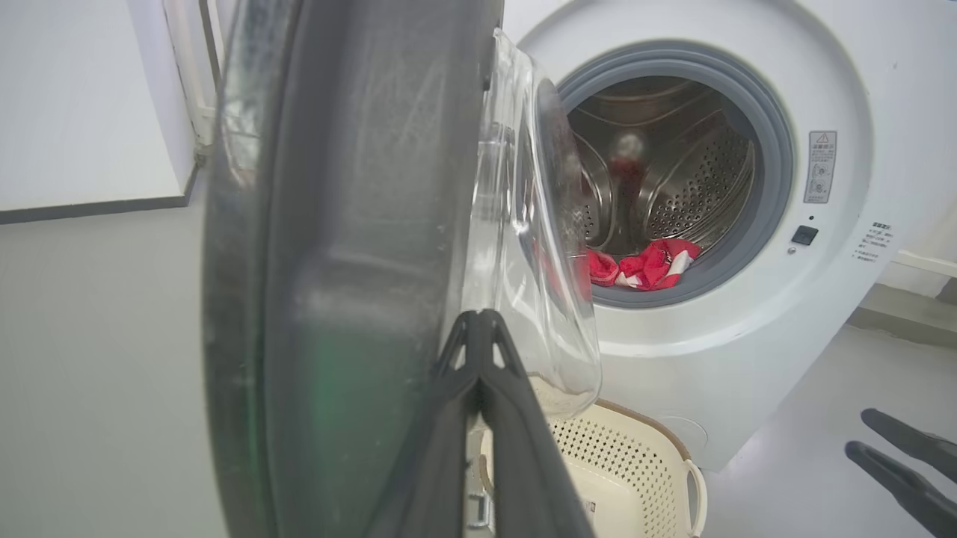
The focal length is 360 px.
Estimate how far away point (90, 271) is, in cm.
102.1
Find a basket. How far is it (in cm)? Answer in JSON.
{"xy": [626, 458], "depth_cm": 63.4}
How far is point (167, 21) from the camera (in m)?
1.480
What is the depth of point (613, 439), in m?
0.634
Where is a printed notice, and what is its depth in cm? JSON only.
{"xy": [822, 154], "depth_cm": 39.4}
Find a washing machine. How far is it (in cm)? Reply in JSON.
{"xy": [772, 99], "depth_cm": 38.6}
